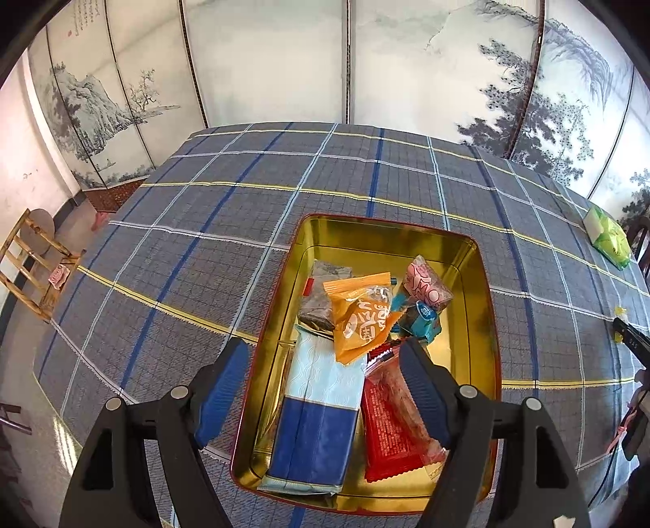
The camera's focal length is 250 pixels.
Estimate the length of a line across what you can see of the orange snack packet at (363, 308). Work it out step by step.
Real span ≈ 5.4 cm
Opposite edges: (358, 277), (371, 349)
Span in the image = sqrt((371 - 358)^2 + (349 - 277)^2) = 73 px
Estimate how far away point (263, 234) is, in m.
0.29
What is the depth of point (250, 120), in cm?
67.4
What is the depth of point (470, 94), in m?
0.44
